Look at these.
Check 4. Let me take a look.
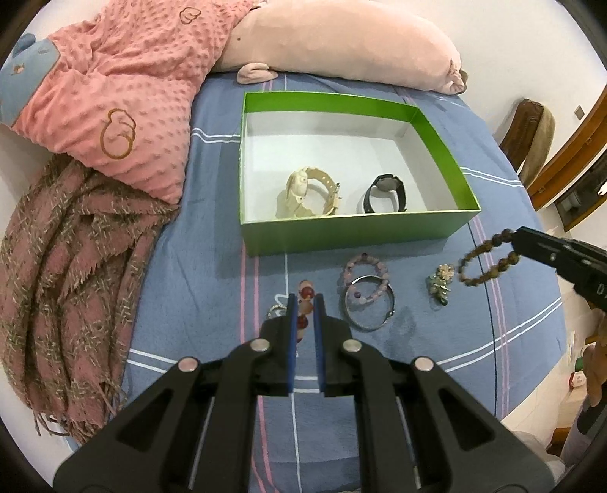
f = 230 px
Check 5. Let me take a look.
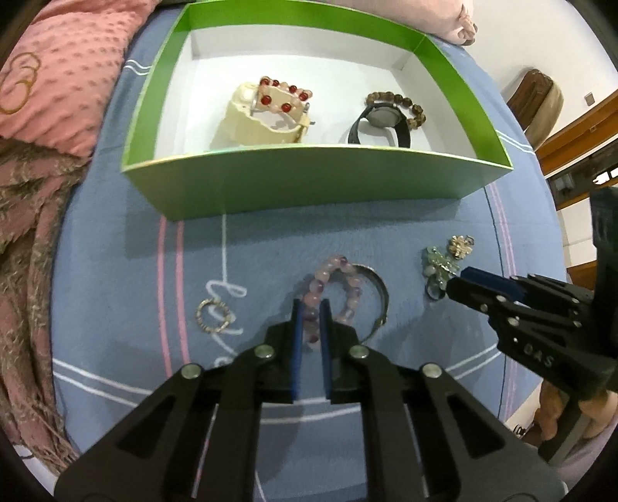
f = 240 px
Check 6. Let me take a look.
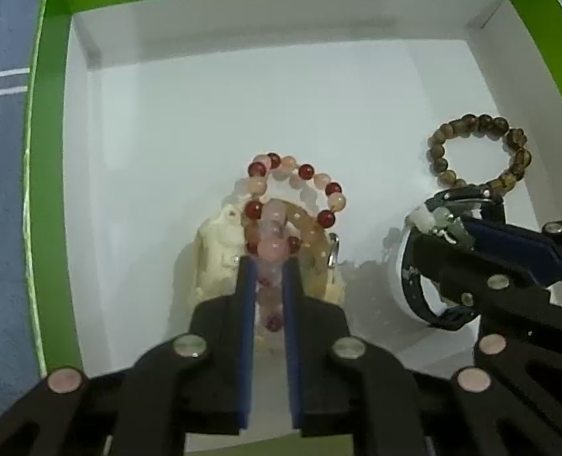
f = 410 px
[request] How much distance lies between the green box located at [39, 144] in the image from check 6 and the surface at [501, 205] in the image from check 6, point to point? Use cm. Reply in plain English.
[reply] The distance separating the green box located at [39, 144] in the image from check 6 and the surface at [501, 205] in the image from check 6 is roughly 20.4cm.
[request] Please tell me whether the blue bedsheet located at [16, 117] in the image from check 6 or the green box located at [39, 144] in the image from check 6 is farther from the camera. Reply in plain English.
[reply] In terms of distance to the camera, between the blue bedsheet located at [16, 117] in the image from check 6 and the green box located at [39, 144] in the image from check 6 the larger belongs to the blue bedsheet.
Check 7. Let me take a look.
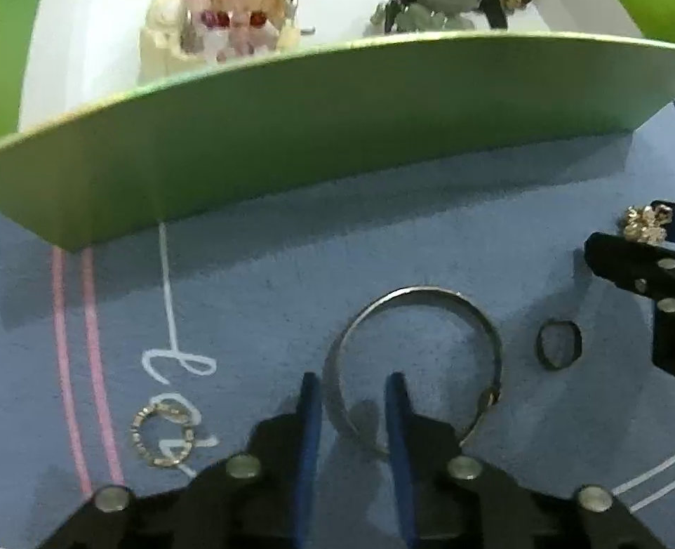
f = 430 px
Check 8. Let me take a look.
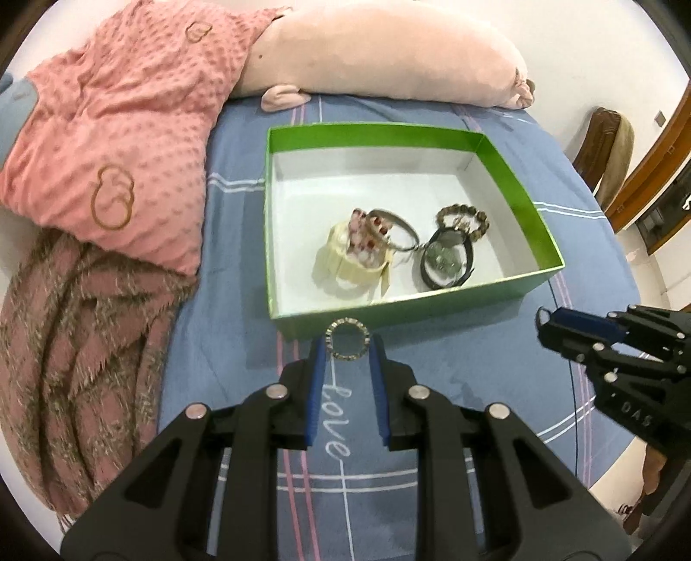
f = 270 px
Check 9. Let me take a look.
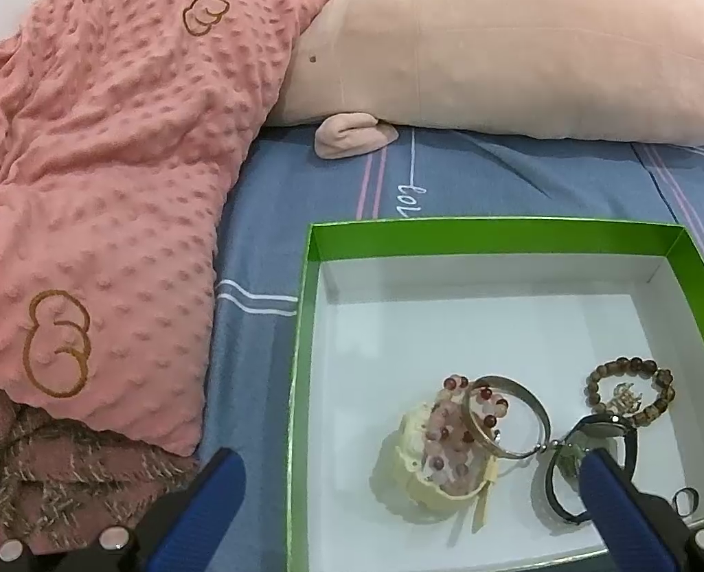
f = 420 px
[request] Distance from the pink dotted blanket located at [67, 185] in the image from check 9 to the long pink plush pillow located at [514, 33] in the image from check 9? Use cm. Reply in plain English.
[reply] A string stretched from the long pink plush pillow located at [514, 33] in the image from check 9 to the pink dotted blanket located at [67, 185] in the image from check 9 would measure 40.6cm.
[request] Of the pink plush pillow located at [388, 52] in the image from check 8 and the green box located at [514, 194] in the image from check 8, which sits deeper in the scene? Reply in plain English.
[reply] Of the pink plush pillow located at [388, 52] in the image from check 8 and the green box located at [514, 194] in the image from check 8, the one farther from the camera is the pink plush pillow.
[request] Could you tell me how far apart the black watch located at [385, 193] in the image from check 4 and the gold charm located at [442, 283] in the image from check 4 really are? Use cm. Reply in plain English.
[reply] The black watch located at [385, 193] in the image from check 4 and the gold charm located at [442, 283] in the image from check 4 sit about 14.0cm from each other.
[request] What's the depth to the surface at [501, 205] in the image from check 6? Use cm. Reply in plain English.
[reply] The picture puts the surface at [501, 205] in the image from check 6 at a depth of 18.2cm.
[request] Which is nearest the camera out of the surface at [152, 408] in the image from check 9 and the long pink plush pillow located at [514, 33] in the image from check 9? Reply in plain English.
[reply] The nearer to the camera, of the surface at [152, 408] in the image from check 9 and the long pink plush pillow located at [514, 33] in the image from check 9, is the surface at [152, 408] in the image from check 9.
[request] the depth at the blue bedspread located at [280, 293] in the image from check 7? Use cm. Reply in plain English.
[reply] The blue bedspread located at [280, 293] in the image from check 7 is at a depth of 14.4cm.
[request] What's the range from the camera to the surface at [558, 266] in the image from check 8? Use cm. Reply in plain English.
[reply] The surface at [558, 266] in the image from check 8 lies at roughly 20.6cm from the camera.
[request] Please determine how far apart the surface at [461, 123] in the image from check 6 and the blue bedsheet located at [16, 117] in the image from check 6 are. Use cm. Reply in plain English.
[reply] The straight-line distance between the surface at [461, 123] in the image from check 6 and the blue bedsheet located at [16, 117] in the image from check 6 is 25.2cm.
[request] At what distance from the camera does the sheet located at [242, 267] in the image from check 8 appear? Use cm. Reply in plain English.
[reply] The sheet located at [242, 267] in the image from check 8 lies at roughly 24.9cm from the camera.
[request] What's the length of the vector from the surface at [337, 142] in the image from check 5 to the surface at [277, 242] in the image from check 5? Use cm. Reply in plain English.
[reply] Straight-line distance, the surface at [337, 142] in the image from check 5 to the surface at [277, 242] in the image from check 5: 10.0cm.
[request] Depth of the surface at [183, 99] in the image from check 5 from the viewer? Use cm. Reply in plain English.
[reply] The surface at [183, 99] in the image from check 5 is at a depth of 16.1cm.
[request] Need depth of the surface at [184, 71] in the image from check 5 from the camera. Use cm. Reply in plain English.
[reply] The camera sees the surface at [184, 71] in the image from check 5 at a depth of 15.4cm.
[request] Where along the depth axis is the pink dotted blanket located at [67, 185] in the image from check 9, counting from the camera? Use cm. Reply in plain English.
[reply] In camera coordinates, the pink dotted blanket located at [67, 185] in the image from check 9 has a depth of 24.3cm.
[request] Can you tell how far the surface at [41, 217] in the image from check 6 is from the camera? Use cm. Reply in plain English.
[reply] The estimated depth of the surface at [41, 217] in the image from check 6 from the camera is 11.5cm.
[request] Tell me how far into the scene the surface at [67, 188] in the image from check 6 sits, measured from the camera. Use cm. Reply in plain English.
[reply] The surface at [67, 188] in the image from check 6 has a depth from the camera of 14.6cm.
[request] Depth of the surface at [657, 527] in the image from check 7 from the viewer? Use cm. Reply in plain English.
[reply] The surface at [657, 527] in the image from check 7 lies at roughly 13.3cm from the camera.
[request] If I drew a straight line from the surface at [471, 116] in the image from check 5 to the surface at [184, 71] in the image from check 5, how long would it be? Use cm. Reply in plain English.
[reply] The segment joining the surface at [471, 116] in the image from check 5 and the surface at [184, 71] in the image from check 5 has a length of 28.2cm.
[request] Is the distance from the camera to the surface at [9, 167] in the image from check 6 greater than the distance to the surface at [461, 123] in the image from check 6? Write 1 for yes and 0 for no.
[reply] 0
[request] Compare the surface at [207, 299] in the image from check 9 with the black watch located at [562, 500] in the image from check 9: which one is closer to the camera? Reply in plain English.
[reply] When the surface at [207, 299] in the image from check 9 and the black watch located at [562, 500] in the image from check 9 are compared by distance to the camera, the closer is the black watch located at [562, 500] in the image from check 9.
